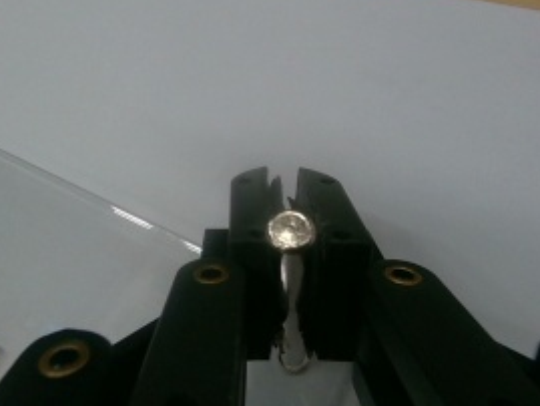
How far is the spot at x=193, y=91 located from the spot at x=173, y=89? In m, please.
0.009

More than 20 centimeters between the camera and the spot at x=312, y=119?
No

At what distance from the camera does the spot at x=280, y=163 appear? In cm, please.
14.9

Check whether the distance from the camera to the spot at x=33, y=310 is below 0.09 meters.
No

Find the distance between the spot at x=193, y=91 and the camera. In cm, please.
17.3

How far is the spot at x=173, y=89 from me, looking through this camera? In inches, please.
6.9

